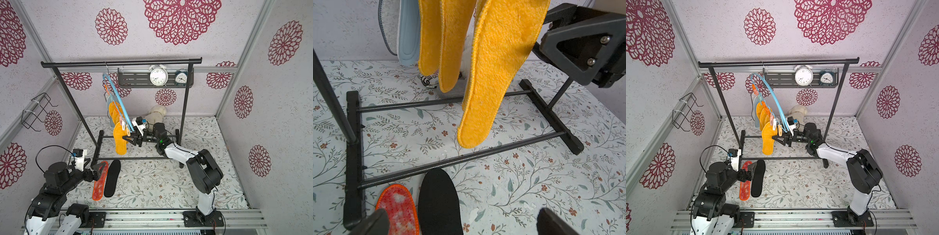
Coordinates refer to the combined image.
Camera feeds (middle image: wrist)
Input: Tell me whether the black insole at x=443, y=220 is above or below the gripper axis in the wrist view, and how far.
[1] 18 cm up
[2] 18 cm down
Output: 2
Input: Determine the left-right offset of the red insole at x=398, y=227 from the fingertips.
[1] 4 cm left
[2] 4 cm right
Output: 1
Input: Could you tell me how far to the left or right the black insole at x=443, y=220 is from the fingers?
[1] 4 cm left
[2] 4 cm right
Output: 1
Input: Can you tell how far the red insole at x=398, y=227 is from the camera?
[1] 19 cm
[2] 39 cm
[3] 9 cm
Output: 3
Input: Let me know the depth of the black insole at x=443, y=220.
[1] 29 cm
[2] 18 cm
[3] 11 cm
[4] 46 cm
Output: 1
